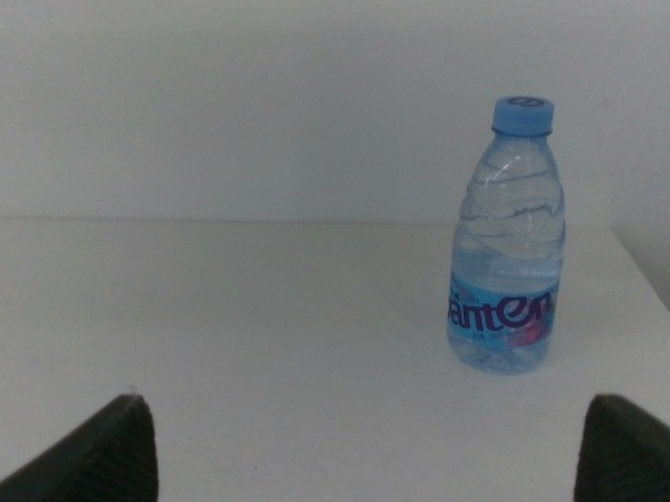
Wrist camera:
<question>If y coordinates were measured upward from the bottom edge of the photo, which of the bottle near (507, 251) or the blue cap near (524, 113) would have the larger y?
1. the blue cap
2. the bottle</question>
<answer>1.</answer>
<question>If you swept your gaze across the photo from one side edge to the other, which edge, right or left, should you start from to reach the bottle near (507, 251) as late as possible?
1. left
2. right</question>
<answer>1.</answer>
